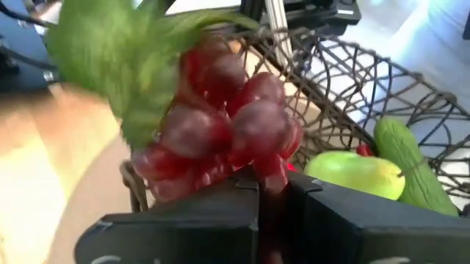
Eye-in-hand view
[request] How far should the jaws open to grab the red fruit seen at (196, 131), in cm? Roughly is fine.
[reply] 2cm.
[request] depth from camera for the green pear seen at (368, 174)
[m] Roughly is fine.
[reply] 0.19m.
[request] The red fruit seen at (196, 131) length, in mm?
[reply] 25mm.
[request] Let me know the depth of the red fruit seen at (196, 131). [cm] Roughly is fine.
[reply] 8cm.
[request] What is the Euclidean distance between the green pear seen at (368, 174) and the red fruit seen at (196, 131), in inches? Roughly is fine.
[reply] 6in.
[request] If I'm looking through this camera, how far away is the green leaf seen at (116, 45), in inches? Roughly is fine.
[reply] 3in.
